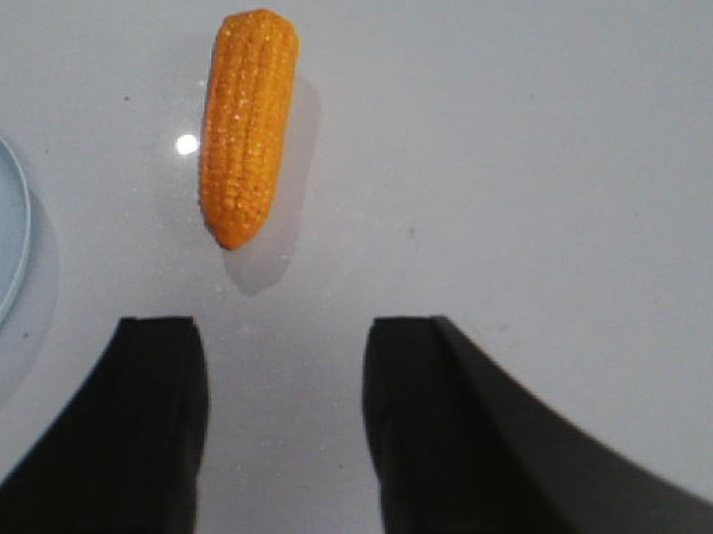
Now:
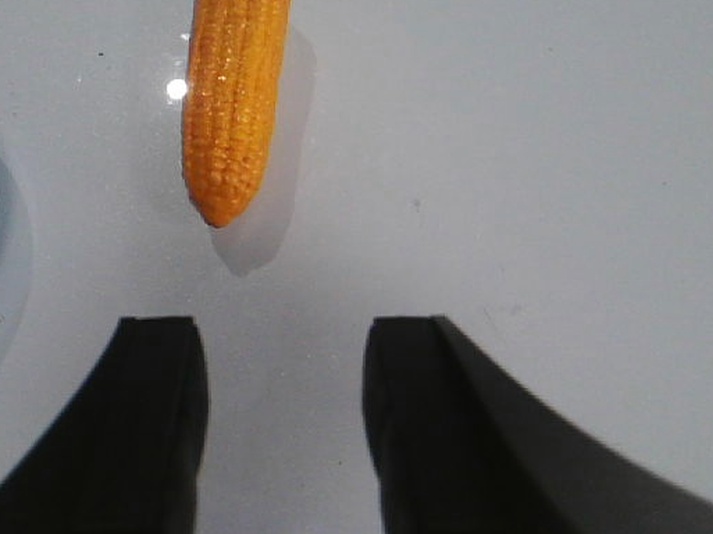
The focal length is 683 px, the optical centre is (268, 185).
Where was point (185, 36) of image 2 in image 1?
[203, 83]
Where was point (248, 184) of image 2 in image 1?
[258, 210]
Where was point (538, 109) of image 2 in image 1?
[521, 148]
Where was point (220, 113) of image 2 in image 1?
[234, 147]
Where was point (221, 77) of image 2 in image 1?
[235, 116]
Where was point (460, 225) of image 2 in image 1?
[452, 251]
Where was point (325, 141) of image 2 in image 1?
[329, 175]
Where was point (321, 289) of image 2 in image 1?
[324, 309]
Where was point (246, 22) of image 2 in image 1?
[258, 69]
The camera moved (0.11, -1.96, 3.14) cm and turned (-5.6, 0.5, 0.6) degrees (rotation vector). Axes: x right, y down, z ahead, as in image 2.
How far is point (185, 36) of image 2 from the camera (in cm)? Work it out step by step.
Match in image 1: (203, 83)
Lens distortion: small
Corrected for the turn = (203, 83) rotated by (5.6, -0.5, -0.6) degrees = (194, 14)
Parallax in y = 14 - 36 = -22 px
Pixels from centre = 14 - 185 = -171 px
Depth = (focal length * move down - pixels from centre * move ahead) / parallax = (683 * (-1.96) - (-171) * 3.14) / (-22) = (-1338.68 - (-536.94)) / (-22) = -801.74 / (-22) = 36.4 cm
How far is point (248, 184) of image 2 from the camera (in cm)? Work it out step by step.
Match in image 1: (258, 210)
Lens distortion: small
Corrected for the turn = (258, 210) rotated by (5.6, -0.5, -0.6) degrees = (252, 143)
Parallax in y = 143 - 184 = -41 px
Pixels from centre = 143 - 185 = -42 px
Depth = (focal length * move down - pixels from centre * move ahead) / parallax = (683 * (-1.96) - (-42) * 3.14) / (-41) = (-1338.68 - (-131.88)) / (-41) = -1206.8 / (-41) = 29.4 cm
